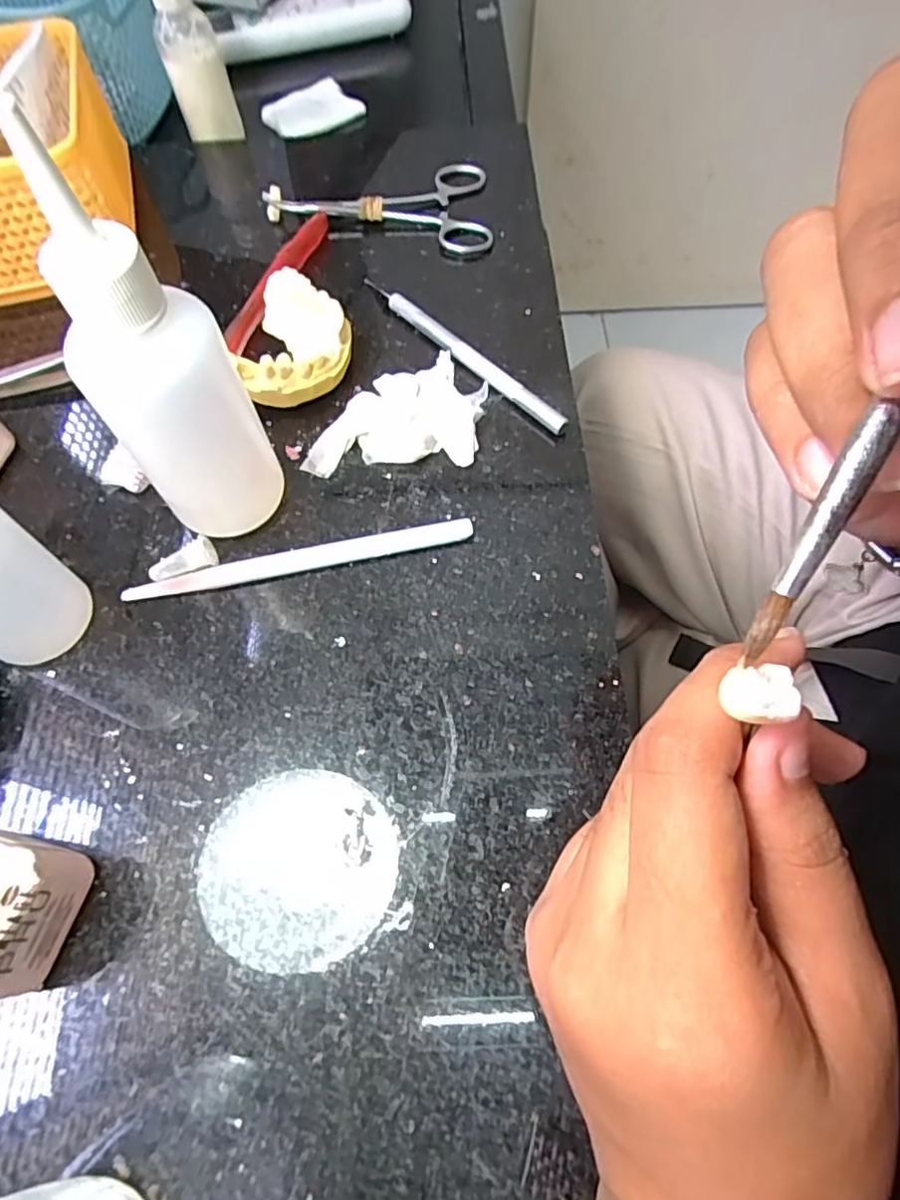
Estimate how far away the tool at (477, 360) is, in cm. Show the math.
Opposite edges: (365, 278), (565, 431)
True size across the view ≈ 11.9 cm
Size in the image = √((565 - 365)² + (431 - 278)²) = 252 px
Focal length ≈ 630 px
Depth = focal length · true size / size in the image = 630 · 11.9 / 252 = 29.8 cm
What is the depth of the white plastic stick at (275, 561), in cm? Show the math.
Opposite edges: (121, 597), (472, 527)
True size across the view ≈ 14.3 cm
Size in the image = √((472 - 121)² + (597 - 527)²) = 358 px
Depth = focal length · true size / size in the image = 630 · 14.3 / 358 = 25.2 cm
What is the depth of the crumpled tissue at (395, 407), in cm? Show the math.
Opposite edges: (302, 462), (477, 450)
True size across the view ≈ 7.8 cm
Size in the image = √((477 - 302)² + (462 - 450)²) = 175 px
Depth = focal length · true size / size in the image = 630 · 7.8 / 175 = 28.1 cm
